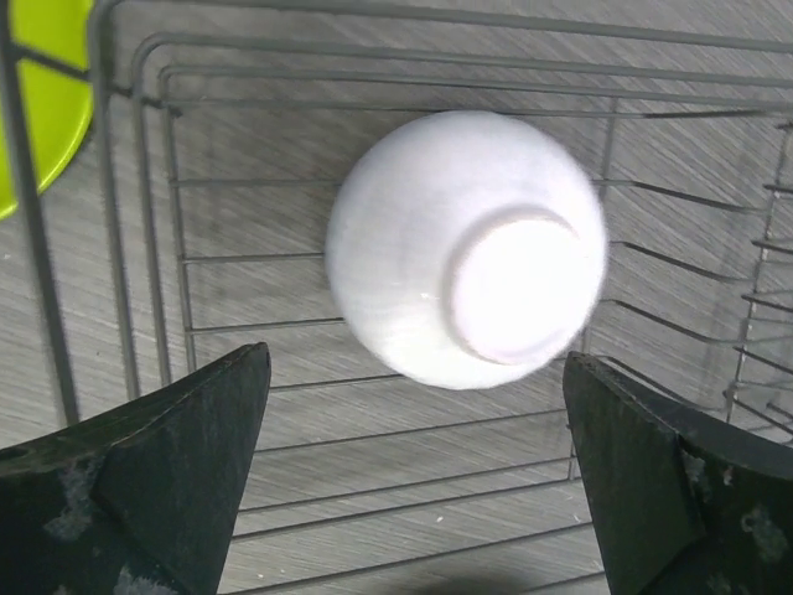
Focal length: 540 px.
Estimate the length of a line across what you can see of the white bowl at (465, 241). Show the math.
Real size ≈ 10.2 cm
Opposite edges: (466, 112), (466, 388)
Apparent size = 388 − 112 = 276 px
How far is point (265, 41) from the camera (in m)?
0.19
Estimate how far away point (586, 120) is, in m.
0.27
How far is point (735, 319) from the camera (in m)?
0.34
